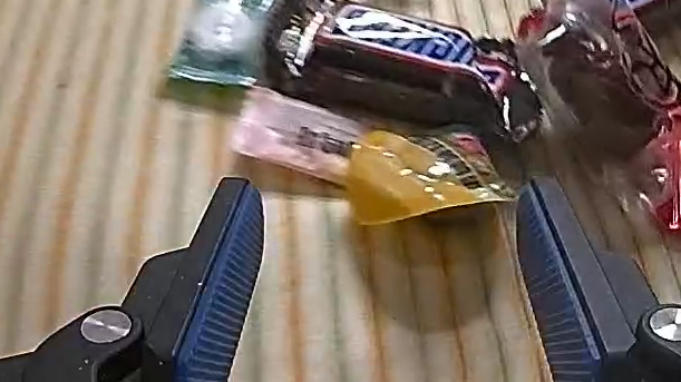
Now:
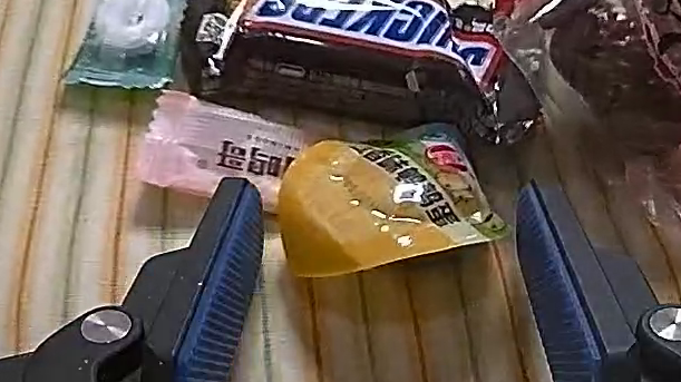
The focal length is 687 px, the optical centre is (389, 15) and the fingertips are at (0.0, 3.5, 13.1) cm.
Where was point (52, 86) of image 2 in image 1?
[154, 78]
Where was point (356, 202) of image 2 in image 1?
[405, 171]
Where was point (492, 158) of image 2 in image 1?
[503, 152]
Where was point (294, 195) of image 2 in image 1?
[359, 166]
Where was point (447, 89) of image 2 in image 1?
[472, 97]
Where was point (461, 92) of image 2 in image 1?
[482, 101]
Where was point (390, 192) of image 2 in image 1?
[431, 165]
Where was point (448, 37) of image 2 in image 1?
[472, 59]
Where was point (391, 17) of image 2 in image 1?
[431, 42]
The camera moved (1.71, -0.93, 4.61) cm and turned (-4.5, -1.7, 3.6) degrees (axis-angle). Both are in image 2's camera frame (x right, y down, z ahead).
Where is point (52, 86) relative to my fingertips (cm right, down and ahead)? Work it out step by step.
Match in image 1: (154, 78)
Lens distortion: too large to triangulate
Depth by eye: about 14.4 cm
Right of the camera: about -7.8 cm
Down from the camera: about 1.6 cm
From the fingertips = (right, down, depth) - fingertips = (-7.8, 1.6, 14.4) - (0.0, 3.5, 13.1) = (-7.8, -1.9, 1.3) cm
Would the fingertips close on that exact spot? no
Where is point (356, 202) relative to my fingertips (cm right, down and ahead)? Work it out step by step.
Match in image 1: (405, 171)
Lens distortion: small
Corrected for the turn = (405, 171) rotated by (4.5, 1.7, -3.6) degrees = (433, 113)
Disparity in y = 113 - 202 = -89 px
Pixels from centre = 113 - 15 = 98 px
Depth = (focal length * move down - pixels from centre * move ahead) / disparity = (687 * (-0.93) - 98 * 4.61) / (-89) = (-638.91 - 451.78) / (-89) = -1090.69 / (-89) = 12.3 cm
Right of the camera = (x - centre x) * depth / focal length = (356 - 389) * 12.3 / 687 = -0.6 cm
Down from the camera = (y - centre y) * depth / focal length = (202 - 15) * 12.3 / 687 = 3.3 cm
From the fingertips = (right, down, depth) - fingertips = (-0.6, 3.3, 12.3) - (0.0, 3.5, 13.1) = (-0.6, -0.2, -0.8) cm
Would the fingertips close on that exact spot? yes
